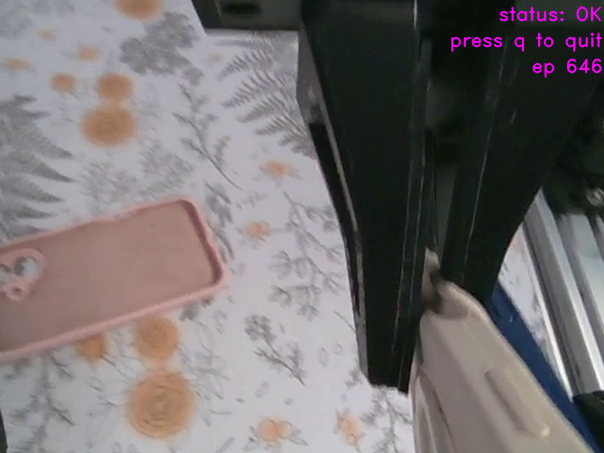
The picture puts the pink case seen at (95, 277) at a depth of 378 mm.
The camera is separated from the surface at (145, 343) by 364 mm.
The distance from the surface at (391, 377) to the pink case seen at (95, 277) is 295 mm.
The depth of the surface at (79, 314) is 363 mm.
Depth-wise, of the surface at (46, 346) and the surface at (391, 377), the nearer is the surface at (391, 377).
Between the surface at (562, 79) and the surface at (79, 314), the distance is 326 mm.
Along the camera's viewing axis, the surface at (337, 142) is 108 mm out.
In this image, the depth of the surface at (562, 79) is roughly 105 mm.
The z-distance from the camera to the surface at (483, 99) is 108 mm.
